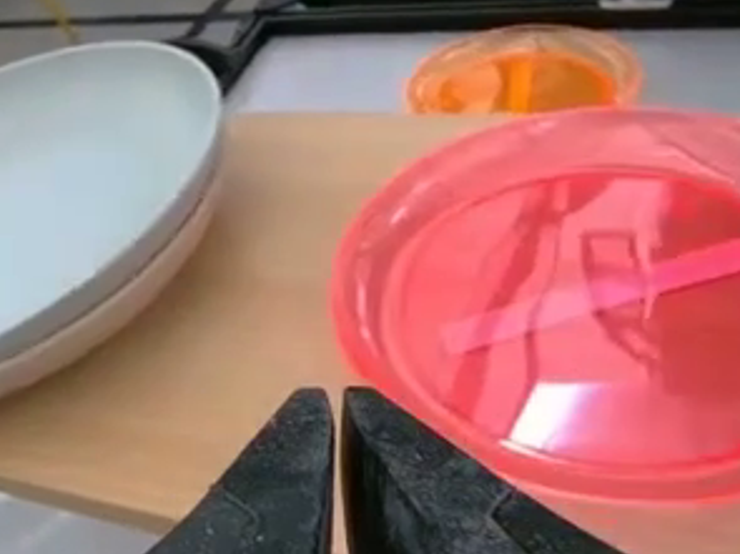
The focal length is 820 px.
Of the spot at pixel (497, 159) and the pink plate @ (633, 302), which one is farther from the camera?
The spot at pixel (497, 159).
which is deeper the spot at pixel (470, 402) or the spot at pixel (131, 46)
The spot at pixel (131, 46).
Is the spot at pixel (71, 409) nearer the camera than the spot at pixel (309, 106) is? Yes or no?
Yes.
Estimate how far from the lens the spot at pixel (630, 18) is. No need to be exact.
Roughly 658 millimetres.
